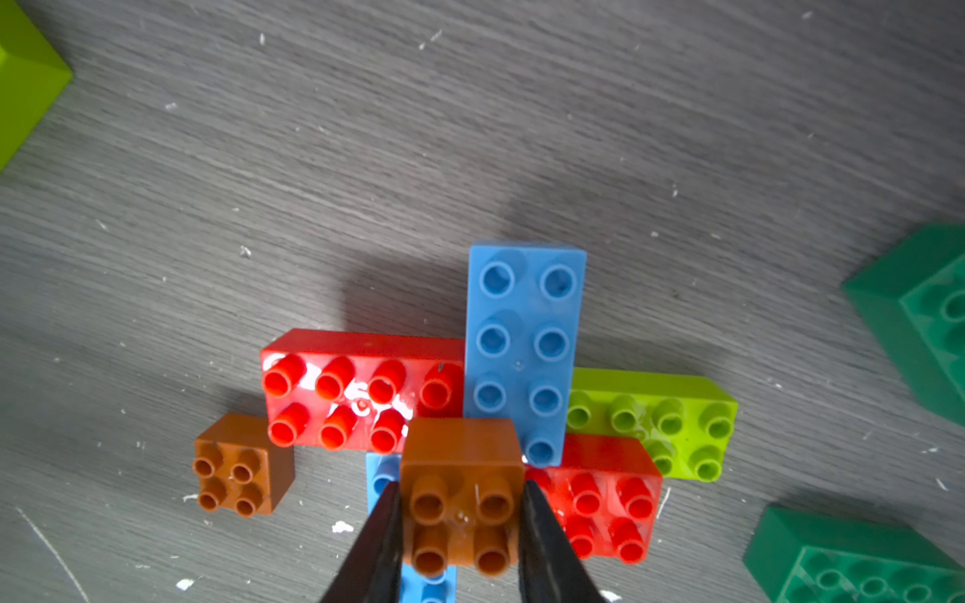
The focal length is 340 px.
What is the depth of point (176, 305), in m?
0.146
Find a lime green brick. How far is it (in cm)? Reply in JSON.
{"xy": [675, 411], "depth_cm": 11.6}
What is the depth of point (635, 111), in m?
0.113
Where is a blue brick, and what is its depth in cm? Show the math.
Position in the image: (524, 300)
Endpoints: (466, 351), (574, 357)
Span in the image = √((574 - 466)² + (357 - 351)²) = 108 px
Real span ≈ 3.1 cm
Distance = focal length · real span / span in the image = 340 · 3.1 / 108 = 9.8 cm
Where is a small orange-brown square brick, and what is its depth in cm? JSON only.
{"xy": [243, 468], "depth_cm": 14.4}
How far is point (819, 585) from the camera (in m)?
0.128
